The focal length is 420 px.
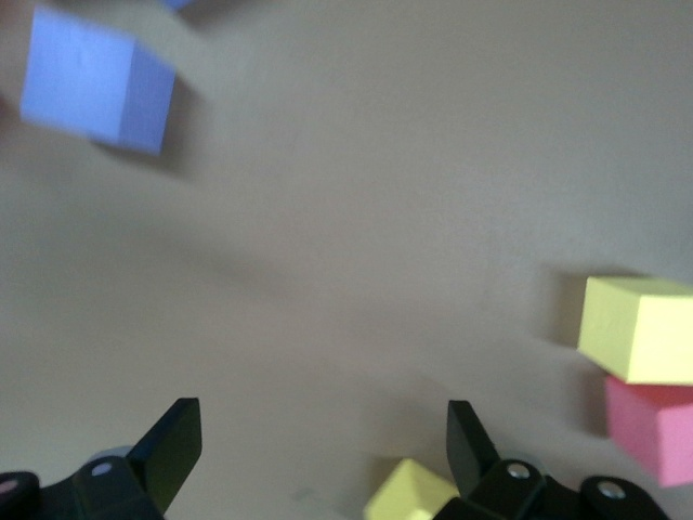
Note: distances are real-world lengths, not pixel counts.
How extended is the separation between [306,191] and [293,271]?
2.45 inches

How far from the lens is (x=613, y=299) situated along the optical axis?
294 millimetres

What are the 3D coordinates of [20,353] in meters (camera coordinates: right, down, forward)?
(-0.266, 0.072, 0.335)

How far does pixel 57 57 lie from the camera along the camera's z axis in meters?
0.246

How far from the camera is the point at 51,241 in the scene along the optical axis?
0.321 m

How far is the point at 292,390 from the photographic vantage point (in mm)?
342

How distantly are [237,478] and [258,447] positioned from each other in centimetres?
3.4

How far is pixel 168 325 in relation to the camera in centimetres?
33.2

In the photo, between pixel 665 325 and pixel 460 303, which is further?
pixel 460 303

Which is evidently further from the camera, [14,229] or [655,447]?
[14,229]

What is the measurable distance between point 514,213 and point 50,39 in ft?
1.066

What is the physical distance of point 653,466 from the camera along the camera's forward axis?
298mm

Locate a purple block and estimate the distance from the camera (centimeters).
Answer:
(97, 79), 24.7 centimeters

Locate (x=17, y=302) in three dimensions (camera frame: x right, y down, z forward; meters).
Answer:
(-0.262, 0.030, 0.328)

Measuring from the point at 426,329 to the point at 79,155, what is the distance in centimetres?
29.6

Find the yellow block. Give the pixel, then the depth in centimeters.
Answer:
(640,325), 27.1 centimeters

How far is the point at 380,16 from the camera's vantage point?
0.975 ft

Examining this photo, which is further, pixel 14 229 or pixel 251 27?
pixel 14 229

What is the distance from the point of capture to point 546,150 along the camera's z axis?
0.313 m
